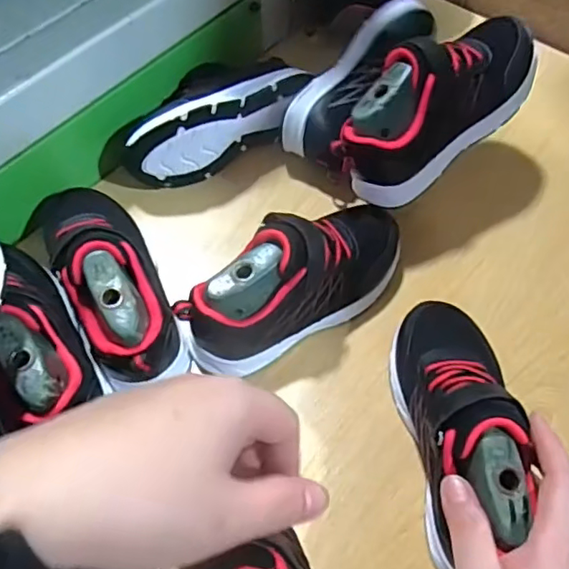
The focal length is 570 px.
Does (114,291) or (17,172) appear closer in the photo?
(114,291)

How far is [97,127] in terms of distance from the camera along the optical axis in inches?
20.66

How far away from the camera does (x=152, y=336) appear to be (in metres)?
0.392

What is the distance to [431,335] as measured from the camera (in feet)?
1.391

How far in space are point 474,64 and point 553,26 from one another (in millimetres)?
257

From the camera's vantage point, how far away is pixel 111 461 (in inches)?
7.81

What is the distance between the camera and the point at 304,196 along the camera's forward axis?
1.786ft

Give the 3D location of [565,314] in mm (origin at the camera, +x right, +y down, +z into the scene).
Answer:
(234, 25, 477)

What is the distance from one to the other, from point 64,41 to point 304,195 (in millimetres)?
243

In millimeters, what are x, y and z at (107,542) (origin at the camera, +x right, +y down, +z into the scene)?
(-59, 85, 190)

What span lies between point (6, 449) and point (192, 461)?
0.209 ft

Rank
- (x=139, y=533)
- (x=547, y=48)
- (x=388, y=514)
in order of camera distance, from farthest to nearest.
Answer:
(x=547, y=48) → (x=388, y=514) → (x=139, y=533)

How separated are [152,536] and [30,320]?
0.231m

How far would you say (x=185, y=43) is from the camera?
21.49 inches

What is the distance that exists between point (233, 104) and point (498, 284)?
0.279 metres

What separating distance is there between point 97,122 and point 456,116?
1.029 ft

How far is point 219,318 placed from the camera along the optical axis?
0.398 m

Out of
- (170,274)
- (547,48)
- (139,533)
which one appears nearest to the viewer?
(139,533)

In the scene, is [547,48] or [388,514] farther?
[547,48]

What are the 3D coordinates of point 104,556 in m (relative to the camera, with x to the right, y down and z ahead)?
(-0.060, 0.090, 0.190)

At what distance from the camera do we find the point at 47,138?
1.602 ft

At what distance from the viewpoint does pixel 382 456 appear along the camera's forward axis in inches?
16.49

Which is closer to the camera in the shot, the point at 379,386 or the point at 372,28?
the point at 379,386
